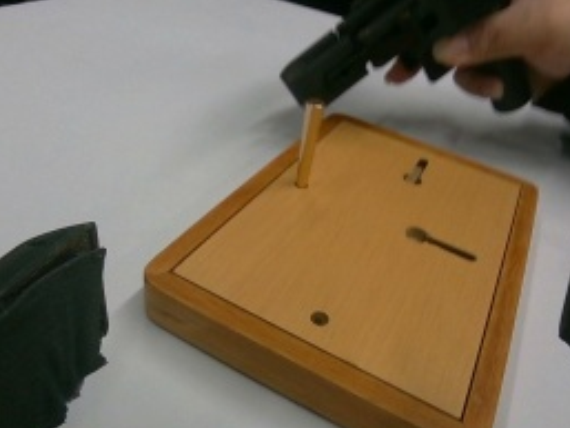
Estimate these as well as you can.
deeper object, the spot at pixel [21, 21] vs the spot at pixel [318, 23]	The spot at pixel [318, 23]
the spot at pixel [482, 65]–the spot at pixel [318, 23] distance	26.2 cm
the spot at pixel [63, 338]/the spot at pixel [313, 32] closer to camera	The spot at pixel [63, 338]
